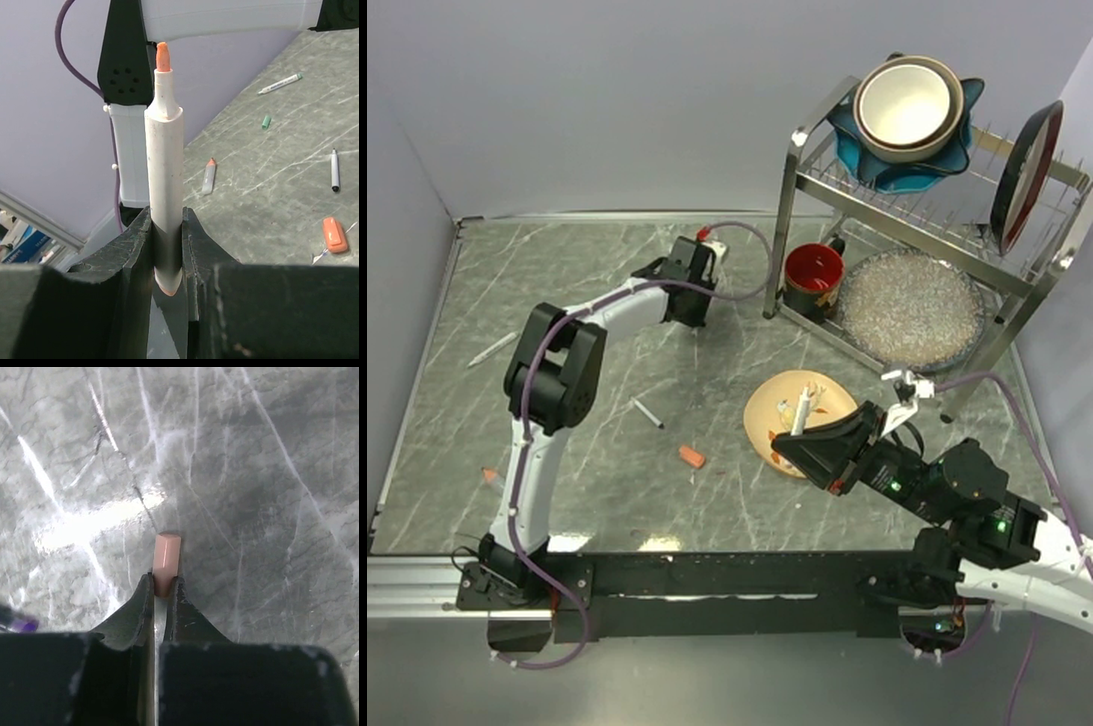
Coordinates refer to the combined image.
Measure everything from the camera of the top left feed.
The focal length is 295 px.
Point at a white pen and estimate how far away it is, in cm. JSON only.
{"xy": [164, 164], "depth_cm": 9.9}
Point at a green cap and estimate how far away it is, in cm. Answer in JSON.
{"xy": [267, 121], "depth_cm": 64.7}
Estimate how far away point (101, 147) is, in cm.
77.7
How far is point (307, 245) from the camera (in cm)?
41.5
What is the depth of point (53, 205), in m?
0.792
